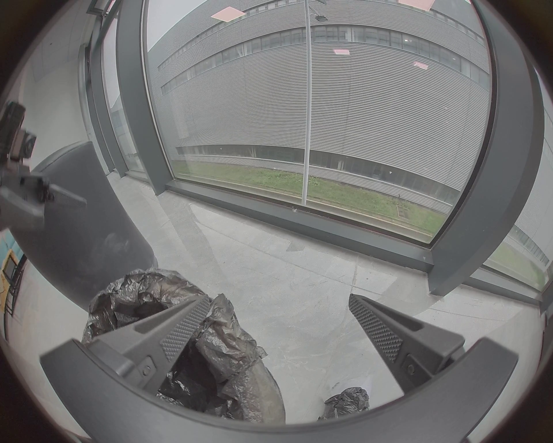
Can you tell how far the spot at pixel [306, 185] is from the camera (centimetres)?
47.1cm.
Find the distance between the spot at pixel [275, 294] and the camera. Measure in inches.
14.1in.
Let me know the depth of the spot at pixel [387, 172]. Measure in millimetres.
328mm.
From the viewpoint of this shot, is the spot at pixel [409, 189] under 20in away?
Yep.
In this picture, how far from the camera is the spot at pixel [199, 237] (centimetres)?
52.3cm.
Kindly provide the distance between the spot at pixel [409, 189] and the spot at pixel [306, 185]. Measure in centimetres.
30.8cm.
